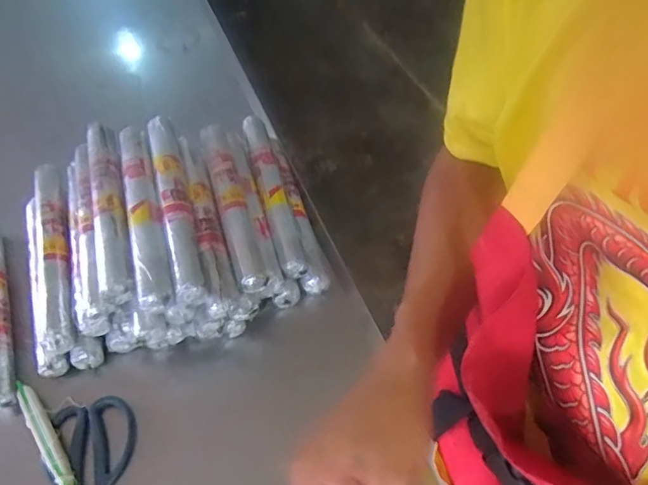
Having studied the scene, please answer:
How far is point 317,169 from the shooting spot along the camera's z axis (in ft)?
6.26

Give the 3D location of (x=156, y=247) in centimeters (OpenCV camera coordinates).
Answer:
(-18.5, 0.5, 55.5)

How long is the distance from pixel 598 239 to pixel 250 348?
0.49m

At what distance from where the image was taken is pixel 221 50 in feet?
4.20

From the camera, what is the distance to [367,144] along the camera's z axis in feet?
6.58

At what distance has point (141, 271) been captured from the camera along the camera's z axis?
528 millimetres

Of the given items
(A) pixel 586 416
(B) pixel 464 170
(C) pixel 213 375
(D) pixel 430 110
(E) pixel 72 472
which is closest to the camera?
(A) pixel 586 416

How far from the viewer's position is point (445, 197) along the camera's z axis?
40.4 cm

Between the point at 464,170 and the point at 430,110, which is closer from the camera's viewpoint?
the point at 464,170

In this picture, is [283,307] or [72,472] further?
[283,307]

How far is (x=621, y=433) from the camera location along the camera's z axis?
0.27 meters

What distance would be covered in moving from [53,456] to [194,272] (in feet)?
0.77

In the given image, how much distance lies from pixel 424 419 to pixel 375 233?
5.124 ft

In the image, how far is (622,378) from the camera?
0.891 feet

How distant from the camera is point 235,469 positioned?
0.73 meters

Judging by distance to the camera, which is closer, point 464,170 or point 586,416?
point 586,416

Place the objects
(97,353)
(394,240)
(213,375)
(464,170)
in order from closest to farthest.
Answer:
(464,170)
(97,353)
(213,375)
(394,240)

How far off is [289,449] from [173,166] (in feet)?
1.47

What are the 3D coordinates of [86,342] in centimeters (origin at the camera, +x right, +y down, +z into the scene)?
(-27.1, 11.4, 57.3)

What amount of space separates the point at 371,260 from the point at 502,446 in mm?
1512

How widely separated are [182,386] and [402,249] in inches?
49.42

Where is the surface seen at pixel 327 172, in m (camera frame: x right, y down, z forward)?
(0.013, -0.267, 1.920)

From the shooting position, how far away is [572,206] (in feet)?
0.90
